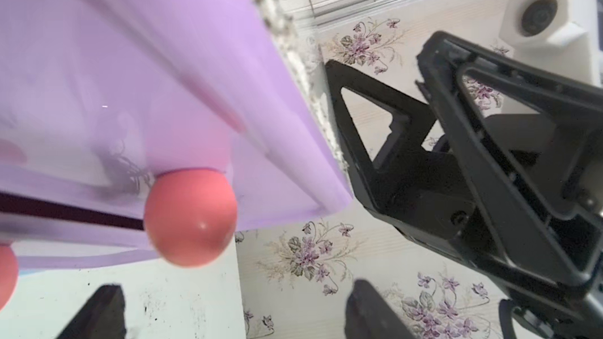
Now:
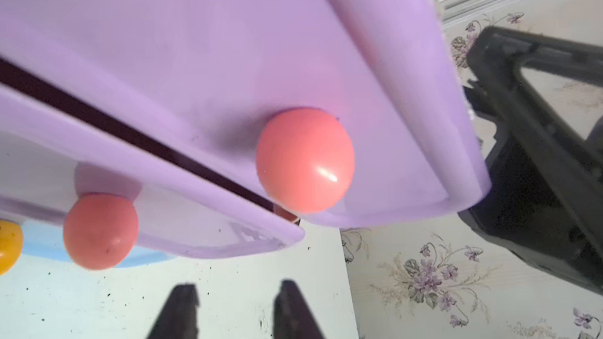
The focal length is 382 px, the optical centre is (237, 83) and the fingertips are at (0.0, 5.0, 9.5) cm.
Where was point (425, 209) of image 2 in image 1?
[302, 214]
